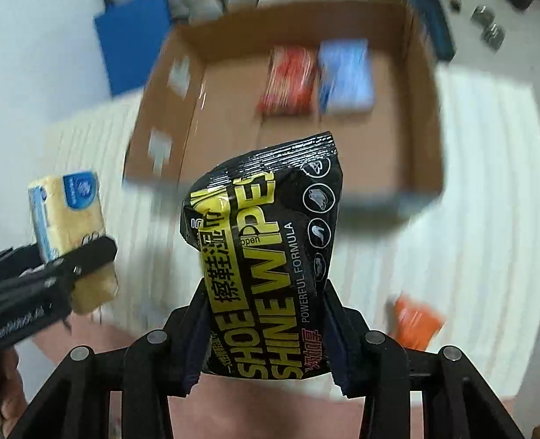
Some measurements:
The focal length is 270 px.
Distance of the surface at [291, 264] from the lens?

0.097m

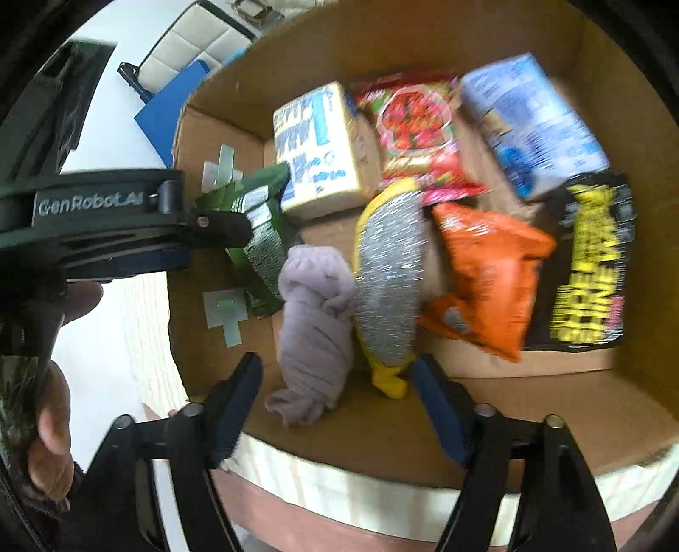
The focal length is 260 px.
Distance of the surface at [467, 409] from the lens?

0.073m

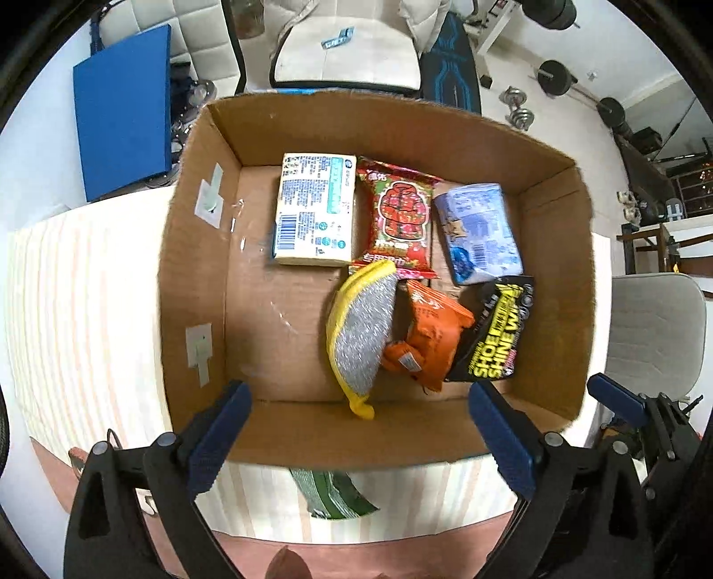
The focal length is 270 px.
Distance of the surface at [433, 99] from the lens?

0.951m

